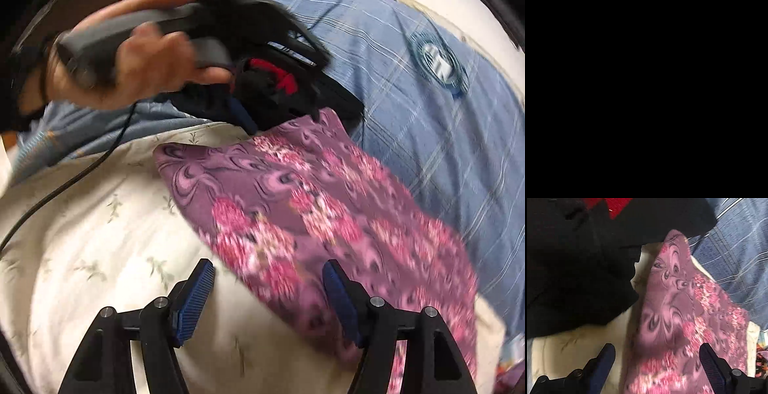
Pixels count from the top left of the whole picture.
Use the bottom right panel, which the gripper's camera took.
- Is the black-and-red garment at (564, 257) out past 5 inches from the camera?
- Nope
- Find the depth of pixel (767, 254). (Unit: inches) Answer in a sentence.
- From the viewpoint of this photo, pixel (767, 254) is 7.8 inches away.
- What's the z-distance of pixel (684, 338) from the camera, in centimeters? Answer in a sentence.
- Pixel (684, 338) sits 14.6 centimeters from the camera.
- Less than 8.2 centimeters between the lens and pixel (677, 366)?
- Nope
